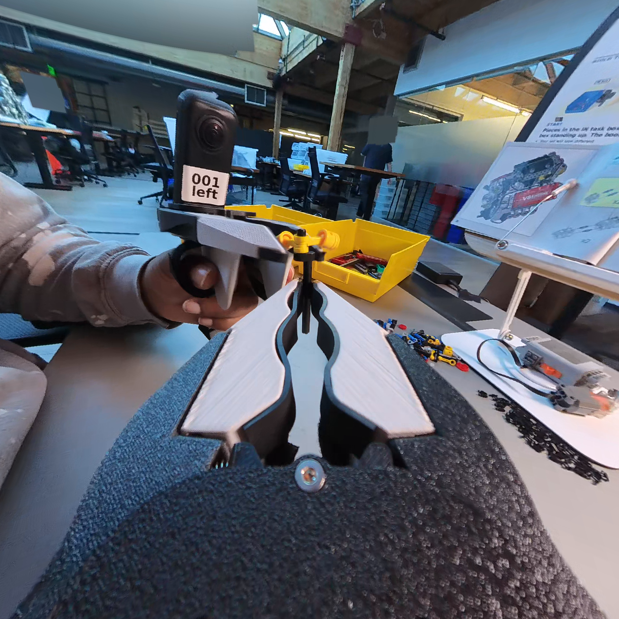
Q: Please determine how far apart the spot at (441,245) and the spot at (152,194) are.
[A] 26.1 feet [B] 15.4 feet
A: B
Q: Please determine how far apart the spot at (334,205) and the spot at (571,310) are.
[A] 6.1 feet [B] 9.6 feet
A: B
Q: Please determine how far apart the spot at (157,197) and the spot at (16,508) are.
[A] 8.0 feet [B] 16.5 feet
A: B
